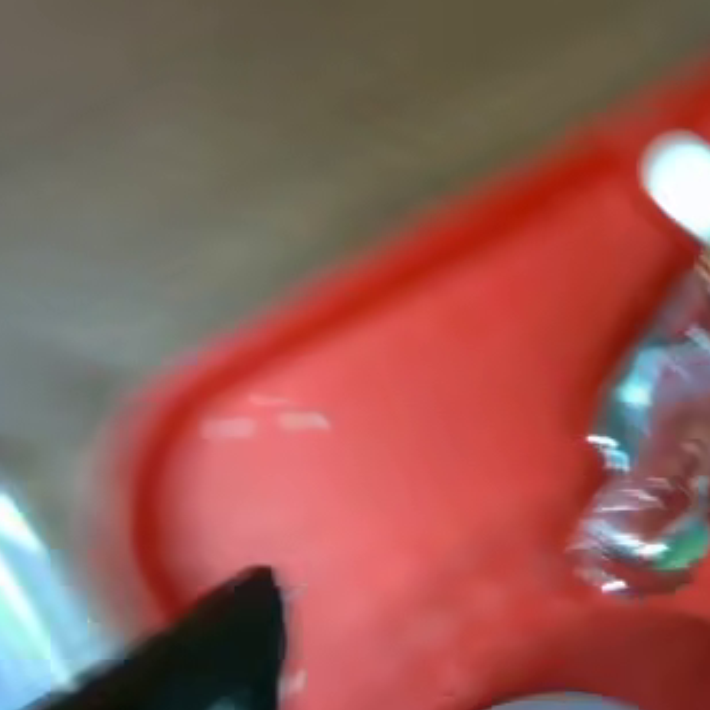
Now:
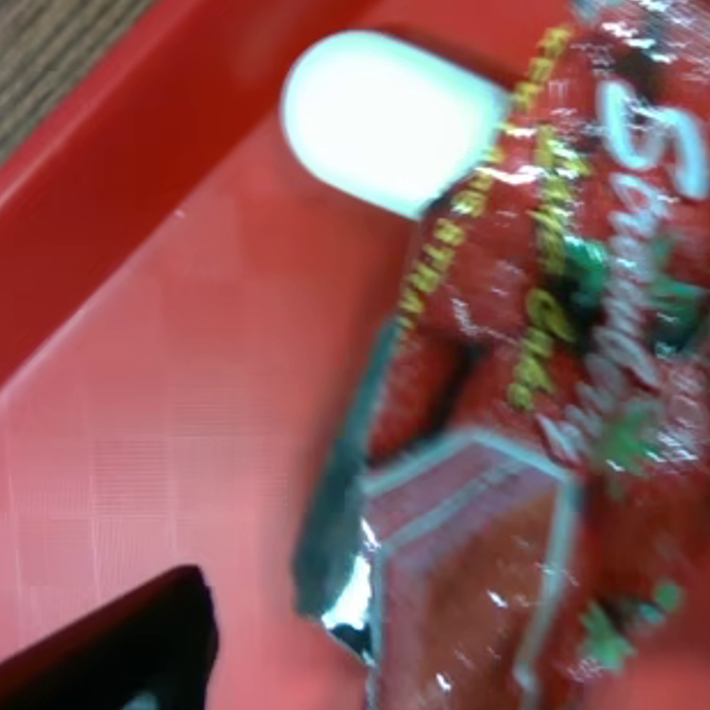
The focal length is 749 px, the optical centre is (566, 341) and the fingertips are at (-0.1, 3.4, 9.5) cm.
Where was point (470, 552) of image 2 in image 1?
[690, 408]
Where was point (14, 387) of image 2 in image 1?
[452, 271]
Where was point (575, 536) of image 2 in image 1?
out of view
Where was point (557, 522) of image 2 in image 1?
out of view
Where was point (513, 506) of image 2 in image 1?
out of view
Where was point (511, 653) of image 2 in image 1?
[693, 470]
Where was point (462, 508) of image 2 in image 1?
[694, 383]
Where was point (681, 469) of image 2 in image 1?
out of view
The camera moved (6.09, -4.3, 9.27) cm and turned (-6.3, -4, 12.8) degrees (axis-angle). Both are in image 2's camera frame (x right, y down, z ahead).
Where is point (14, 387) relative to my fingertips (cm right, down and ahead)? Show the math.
Same point in image 1: (452, 271)
Lens distortion: small
Corrected for the turn = (452, 271) rotated by (6.3, 4, -12.8) degrees = (481, 210)
Shift in x = 481 - 14 = 467 px
Pixels from centre = 481 - 566 = -85 px
Depth = (focal length * move right - pixels from centre * move ahead) / shift = (749 * 6.09 - (-85) * 9.27) / 467 = (4561.41 - (-787.95)) / 467 = 5349.36 / 467 = 11.5 cm
Right of the camera = (x - centre x) * depth / focal length = (14 - 566) * 11.5 / 749 = -8.5 cm
Down from the camera = (y - centre y) * depth / focal length = (387 - 341) * 11.5 / 749 = 0.7 cm
From the fingertips = (right, down, depth) - fingertips = (-8.5, 0.7, 11.5) - (-0.1, 3.4, 9.5) = (-8.4, -2.7, 2.0) cm
Between the fingers? no
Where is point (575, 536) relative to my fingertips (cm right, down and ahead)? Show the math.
Same point in image 1: out of view, so can't triangulate
Depth ≈ 9.4 cm
Right of the camera = (x - centre x) * depth / focal length = (575 - 566) * 9.4 / 749 = 0.1 cm
Down from the camera = (y - centre y) * depth / focal length = (536 - 341) * 9.4 / 749 = 2.4 cm
From the fingertips = (right, down, depth) - fingertips = (0.1, 2.4, 9.4) - (-0.1, 3.4, 9.5) = (0.2, -1.0, -0.1) cm
Between the fingers? yes
